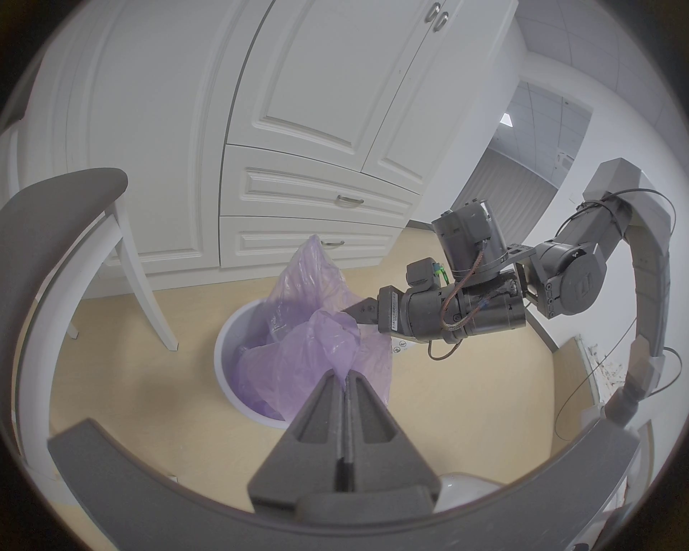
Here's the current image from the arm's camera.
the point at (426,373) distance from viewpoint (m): 0.608
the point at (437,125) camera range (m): 0.530
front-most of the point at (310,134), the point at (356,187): point at (310,134)
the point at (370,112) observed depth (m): 0.409
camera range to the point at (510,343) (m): 1.001
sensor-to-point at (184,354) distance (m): 0.371
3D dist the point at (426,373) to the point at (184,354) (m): 0.776
